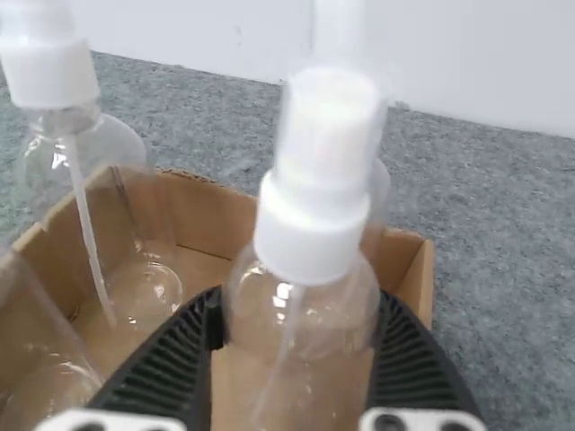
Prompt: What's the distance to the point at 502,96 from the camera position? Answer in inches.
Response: 14.2 inches

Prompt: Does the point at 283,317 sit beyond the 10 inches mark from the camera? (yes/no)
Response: no

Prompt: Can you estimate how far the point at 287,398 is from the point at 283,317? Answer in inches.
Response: 1.5 inches

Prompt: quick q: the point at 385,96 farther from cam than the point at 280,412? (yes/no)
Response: yes

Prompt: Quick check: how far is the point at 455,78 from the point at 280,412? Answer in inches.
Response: 12.9 inches

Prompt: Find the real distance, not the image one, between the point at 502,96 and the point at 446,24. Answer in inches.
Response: 3.3 inches

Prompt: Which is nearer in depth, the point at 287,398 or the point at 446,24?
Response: the point at 287,398

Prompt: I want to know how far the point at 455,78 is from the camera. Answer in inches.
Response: 14.2 inches

